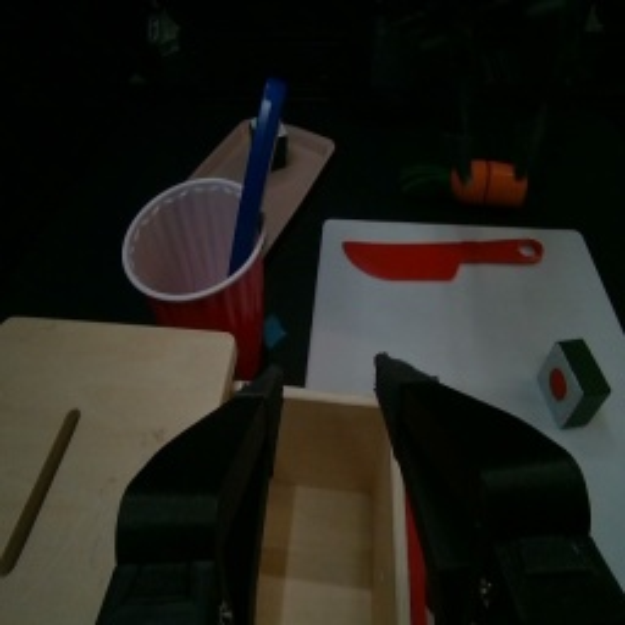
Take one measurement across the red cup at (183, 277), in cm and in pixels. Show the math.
Actual size ≈ 8.1 cm
Opposite edges: (127, 276), (261, 280)
Size in the image = √((261 - 127)² + (280 - 276)²) = 134 px
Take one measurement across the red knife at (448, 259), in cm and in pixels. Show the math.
Actual size ≈ 17.7 cm
Opposite edges: (353, 261), (540, 258)
Size in the image = √((540 - 353)² + (261 - 258)²) = 187 px
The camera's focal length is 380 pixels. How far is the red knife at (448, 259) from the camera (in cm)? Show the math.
Depth = focal length × actual size / size in the image = 380 × 17.7 / 187 = 36.0 cm
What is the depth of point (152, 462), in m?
0.082
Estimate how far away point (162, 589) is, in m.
0.067
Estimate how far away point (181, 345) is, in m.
0.196
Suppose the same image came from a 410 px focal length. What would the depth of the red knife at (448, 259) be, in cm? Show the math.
Depth = focal length × actual size / size in the image = 410 × 17.7 / 187 = 38.8 cm
